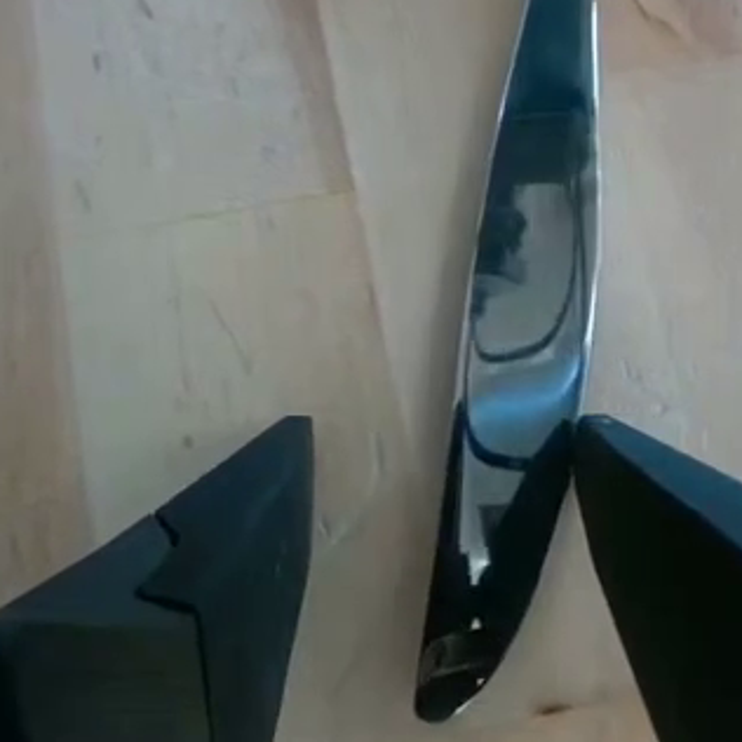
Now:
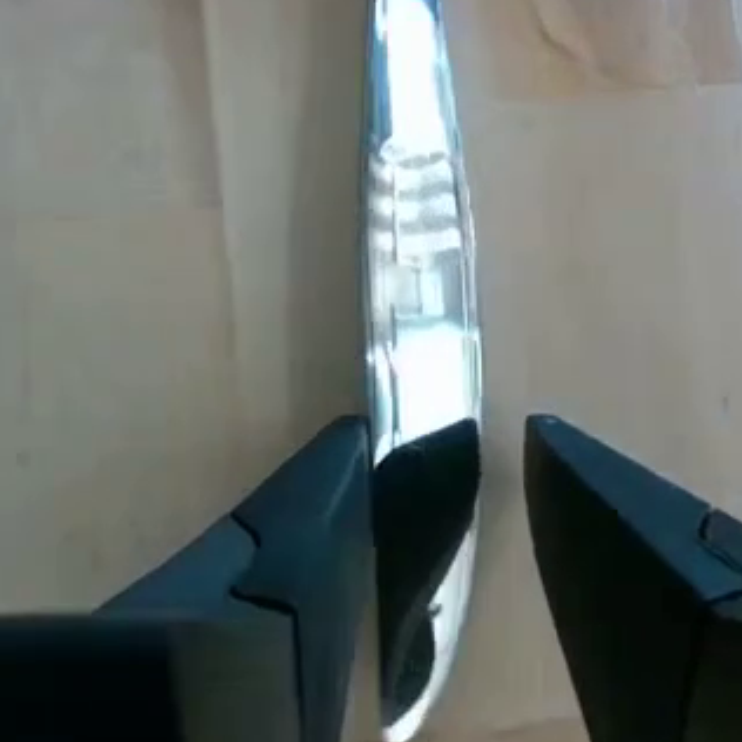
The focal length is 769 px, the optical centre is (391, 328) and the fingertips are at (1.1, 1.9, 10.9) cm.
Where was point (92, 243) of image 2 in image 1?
[233, 236]
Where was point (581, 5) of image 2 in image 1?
out of view
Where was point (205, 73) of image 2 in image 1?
[327, 70]
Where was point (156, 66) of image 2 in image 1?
[277, 66]
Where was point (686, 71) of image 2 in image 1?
out of view
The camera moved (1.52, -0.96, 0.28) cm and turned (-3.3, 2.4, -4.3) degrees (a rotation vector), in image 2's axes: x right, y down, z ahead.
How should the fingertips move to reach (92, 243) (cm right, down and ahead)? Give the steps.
Same point in image 1: (233, 236)
Lens distortion: small
With the camera's turn undone = (233, 236) rotated by (3.3, -2.4, 4.3) degrees = (207, 177)
Disparity in x = 207 - 92 = 115 px
Pixels from centre = 207 - 391 = -184 px
Depth = (focal length * move right - pixels from centre * move ahead) / disparity = (769 * 1.52 - (-184) * 0.28) / 115 = (1168.88 - (-51.52)) / 115 = 1220.4 / 115 = 10.6 cm
Right of the camera = (x - centre x) * depth / focal length = (92 - 391) * 10.6 / 769 = -4.1 cm
Down from the camera = (y - centre y) * depth / focal length = (243 - 328) * 10.6 / 769 = -1.2 cm
Offset = (right, down, depth) - fingertips = (-4.1, -1.2, 10.6) - (1.1, 1.9, 10.9) = (-5.2, -3.1, -0.3) cm
Between the fingers? no
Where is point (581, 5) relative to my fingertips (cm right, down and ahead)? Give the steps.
Same point in image 1: out of view, so can't triangulate
Estimated depth ≈ 11.8 cm
Right of the camera = (x - centre x) * depth / focal length = (581 - 391) * 11.8 / 769 = 2.9 cm
Down from the camera = (y - centre y) * depth / focal length = (5 - 328) * 11.8 / 769 = -5.0 cm
Offset = (right, down, depth) - fingertips = (2.9, -5.0, 11.8) - (1.1, 1.9, 10.9) = (1.8, -6.9, 0.9) cm
Between the fingers? no
